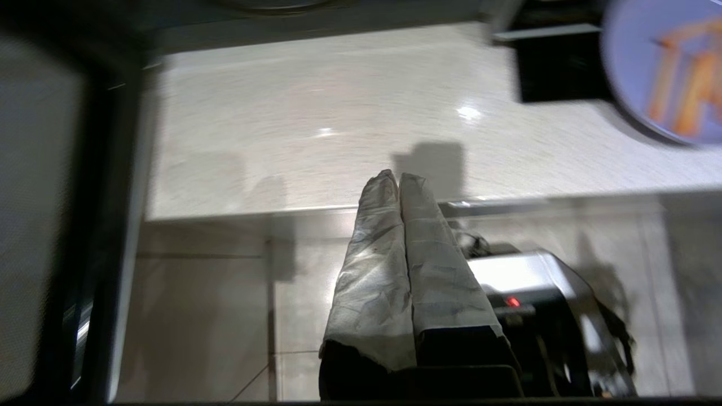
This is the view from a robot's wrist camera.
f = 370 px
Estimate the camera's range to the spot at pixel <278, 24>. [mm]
365 millimeters
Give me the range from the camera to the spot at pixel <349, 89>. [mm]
393 millimeters
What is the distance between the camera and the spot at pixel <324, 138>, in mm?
387 millimeters
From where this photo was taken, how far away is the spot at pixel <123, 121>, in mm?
346 millimeters
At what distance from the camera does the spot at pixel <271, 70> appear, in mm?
396 millimeters
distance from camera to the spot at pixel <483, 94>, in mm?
389 millimeters
